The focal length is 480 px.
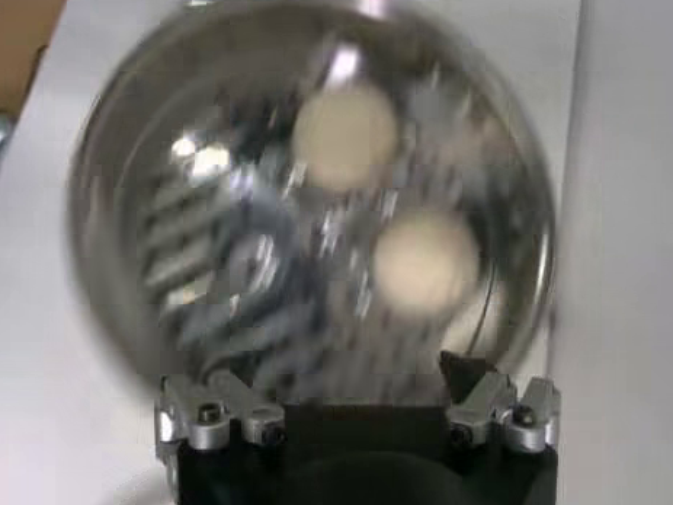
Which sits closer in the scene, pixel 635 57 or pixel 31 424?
pixel 31 424

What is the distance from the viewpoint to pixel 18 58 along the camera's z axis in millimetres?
1220

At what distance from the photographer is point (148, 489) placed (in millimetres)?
423

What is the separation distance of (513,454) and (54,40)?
0.574 meters

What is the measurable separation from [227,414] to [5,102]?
4.603 feet

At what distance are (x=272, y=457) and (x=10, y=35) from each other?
1.511m

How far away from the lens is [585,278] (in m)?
0.505

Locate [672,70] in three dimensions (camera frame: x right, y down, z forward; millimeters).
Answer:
(347, -188, 492)

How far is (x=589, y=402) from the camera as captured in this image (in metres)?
0.464

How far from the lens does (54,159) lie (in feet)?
1.548

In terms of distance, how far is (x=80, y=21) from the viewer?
0.503 metres

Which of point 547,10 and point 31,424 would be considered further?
point 547,10

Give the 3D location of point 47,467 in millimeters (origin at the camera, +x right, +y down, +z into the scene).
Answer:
(-261, 194, 422)

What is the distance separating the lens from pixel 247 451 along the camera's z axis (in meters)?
0.142

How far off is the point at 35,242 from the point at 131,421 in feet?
0.644

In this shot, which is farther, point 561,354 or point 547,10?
point 547,10

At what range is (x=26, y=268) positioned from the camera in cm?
45.0

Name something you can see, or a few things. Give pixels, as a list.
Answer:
- steamer (150, 197)
